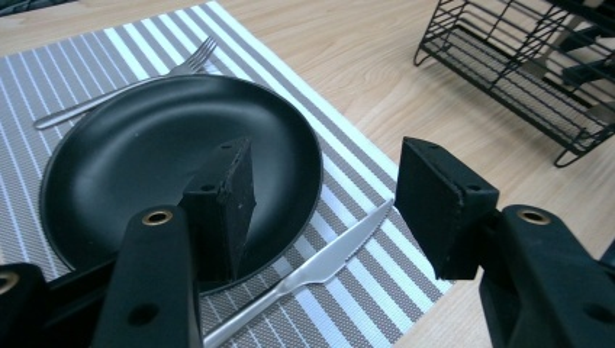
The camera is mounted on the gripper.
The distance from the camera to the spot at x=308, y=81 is 35.9cm.
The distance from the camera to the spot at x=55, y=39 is 36.2cm.
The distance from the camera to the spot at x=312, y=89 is 35.3cm.
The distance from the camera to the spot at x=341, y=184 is 28.4cm.
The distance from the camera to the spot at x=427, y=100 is 36.0cm.
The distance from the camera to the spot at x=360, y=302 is 22.7cm.
